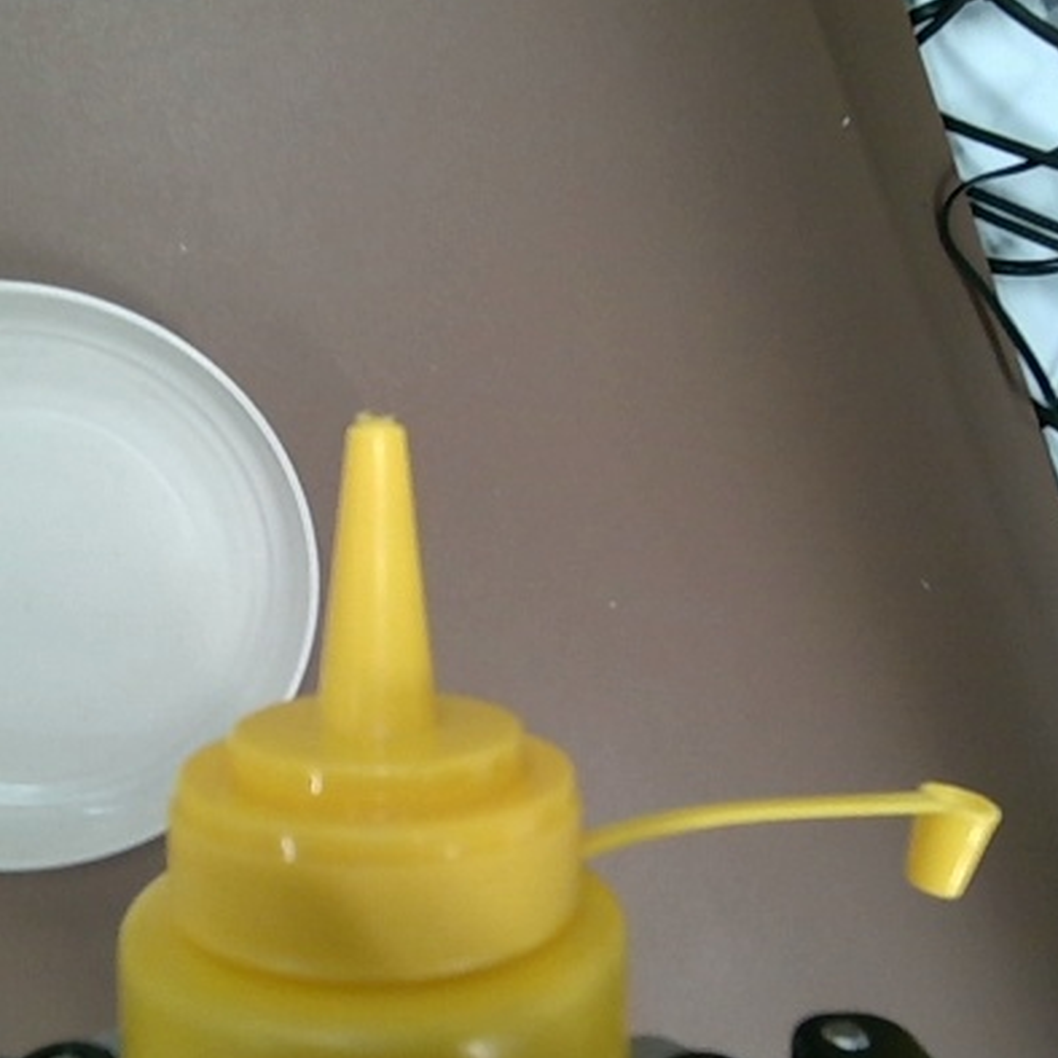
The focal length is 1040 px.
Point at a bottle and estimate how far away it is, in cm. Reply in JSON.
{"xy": [371, 957], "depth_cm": 8.9}
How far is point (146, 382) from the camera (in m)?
0.354
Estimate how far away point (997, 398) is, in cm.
46.6
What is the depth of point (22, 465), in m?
0.353
